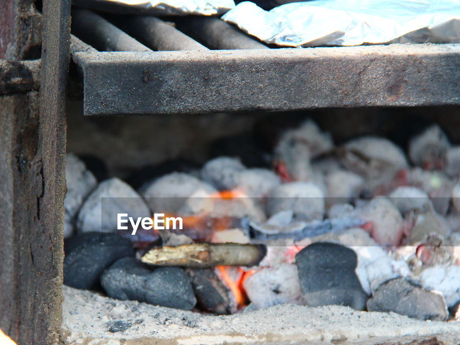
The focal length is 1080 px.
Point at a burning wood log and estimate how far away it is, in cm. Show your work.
Position in the image: (205, 255)
Endpoints: (141, 259), (265, 253)
Size in the image = sqrt((265 - 141)^2 + (259 - 253)^2) = 124 px
Actual size: about 7.6 cm
Depth = focal length * actual size / size in the image = 1080 * 7.6 / 124 = 66.2 cm
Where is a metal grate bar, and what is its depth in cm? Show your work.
Position in the image: (157, 33)
Endpoints: (112, 17), (207, 50)
Size in the image = sqrt((207 - 112)^2 + (50 - 17)^2) = 101 px
Actual size: about 5.9 cm
Depth = focal length * actual size / size in the image = 1080 * 5.9 / 101 = 63.1 cm
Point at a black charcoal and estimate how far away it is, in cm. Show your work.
Position in the image: (148, 284)
Endpoints: (102, 275), (193, 293)
Size in the image = sqrt((193 - 102)^2 + (293 - 275)^2) = 93 px
Actual size: about 5.4 cm
Depth = focal length * actual size / size in the image = 1080 * 5.4 / 93 = 62.7 cm
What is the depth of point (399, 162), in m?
0.79
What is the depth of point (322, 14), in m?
0.61
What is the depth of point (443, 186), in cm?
76.2
